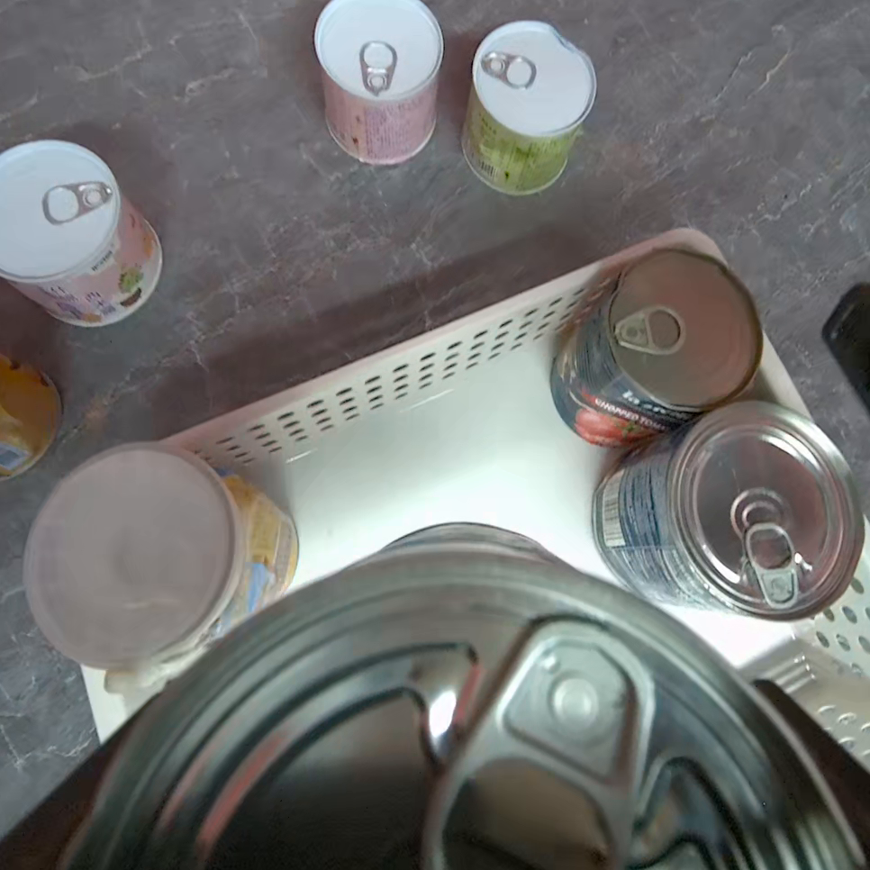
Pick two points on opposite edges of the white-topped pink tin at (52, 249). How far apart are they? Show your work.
True size ≈ 7.4 cm
Edges: (20, 293), (111, 170)
Apparent size = sqrt((111 - 20)^2 + (293 - 170)^2) = 153 px
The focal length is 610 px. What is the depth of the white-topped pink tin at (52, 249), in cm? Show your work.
Distance = focal length * true size / apparent size = 610 * 7.4 / 153 = 29.5 cm
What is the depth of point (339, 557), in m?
0.338
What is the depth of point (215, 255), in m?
0.378
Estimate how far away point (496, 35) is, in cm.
36.9
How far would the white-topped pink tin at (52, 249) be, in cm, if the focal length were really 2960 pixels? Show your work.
Distance = focal length * true size / apparent size = 2960 * 7.4 / 153 = 143.2 cm
